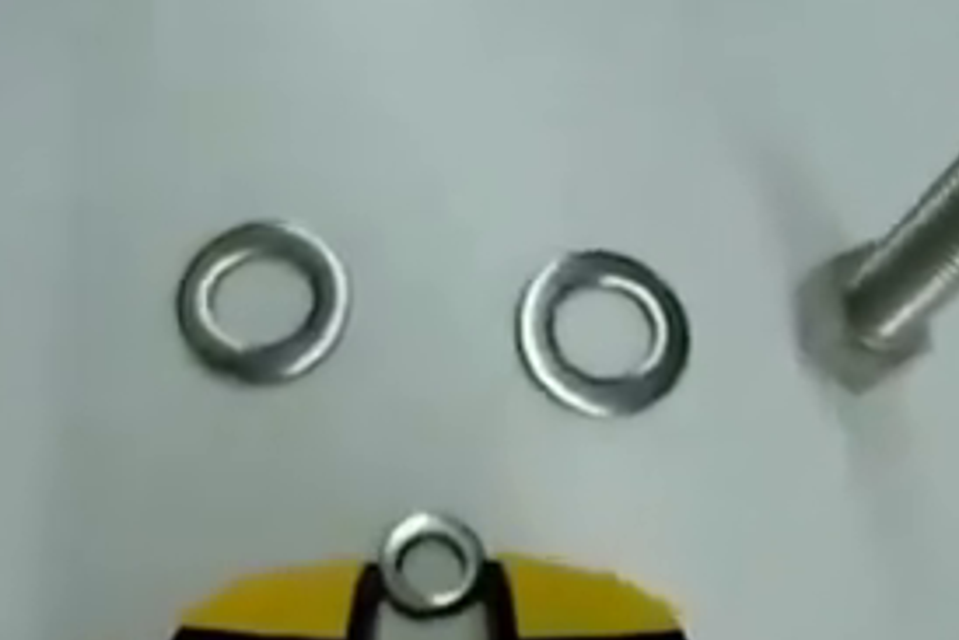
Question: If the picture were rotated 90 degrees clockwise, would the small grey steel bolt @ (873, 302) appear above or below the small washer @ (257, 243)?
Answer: Below.

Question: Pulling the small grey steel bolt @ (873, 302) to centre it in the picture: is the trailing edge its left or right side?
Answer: Right.

